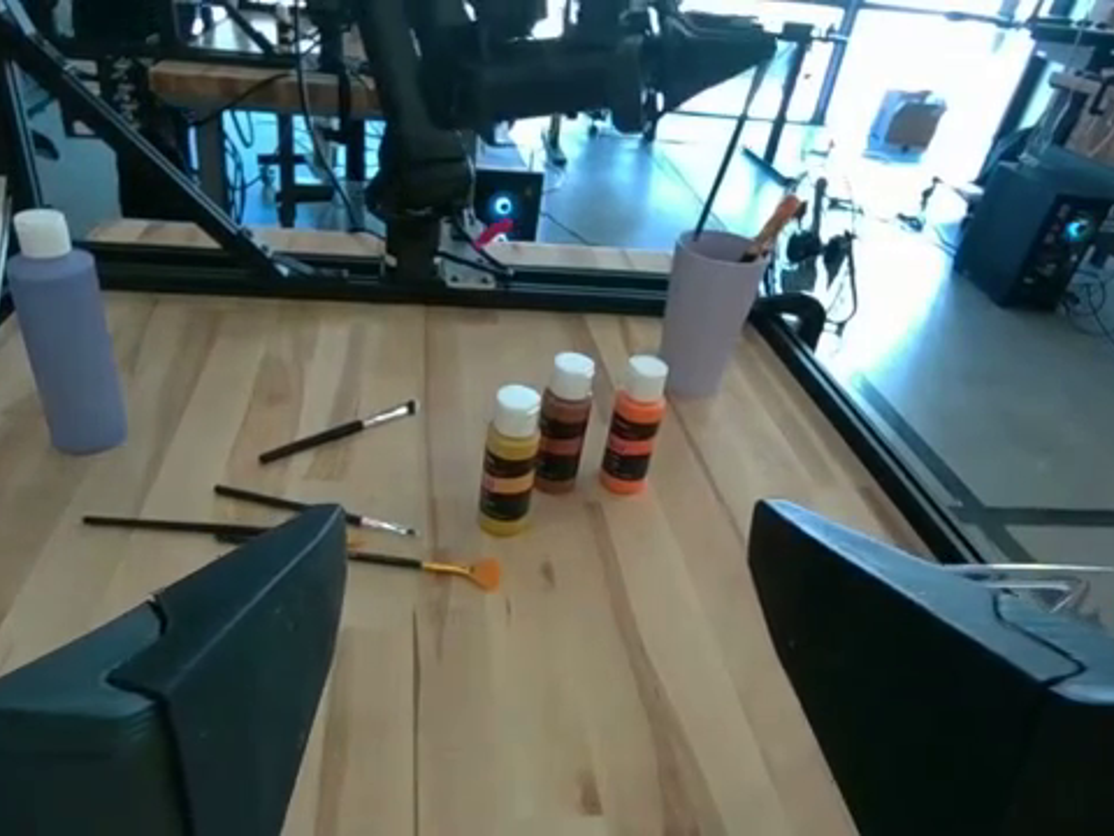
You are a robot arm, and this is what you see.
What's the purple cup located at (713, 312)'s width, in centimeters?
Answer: 6.5
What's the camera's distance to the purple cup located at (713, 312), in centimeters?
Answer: 62.0
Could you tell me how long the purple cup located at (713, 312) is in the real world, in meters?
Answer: 0.143
